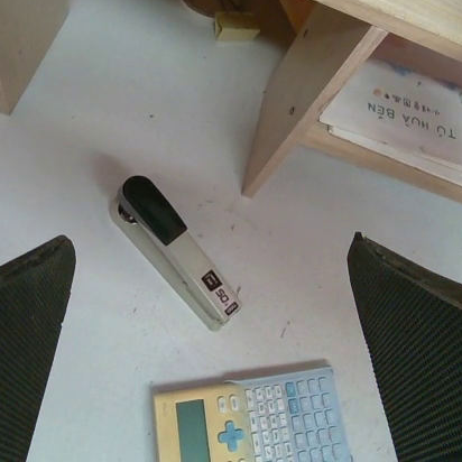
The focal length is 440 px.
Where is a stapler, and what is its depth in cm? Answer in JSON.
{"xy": [141, 212], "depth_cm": 36.3}
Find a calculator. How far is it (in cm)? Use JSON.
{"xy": [284, 417], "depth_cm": 36.1}
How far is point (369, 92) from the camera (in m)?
0.375
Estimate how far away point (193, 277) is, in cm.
36.5
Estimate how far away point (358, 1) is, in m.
0.240
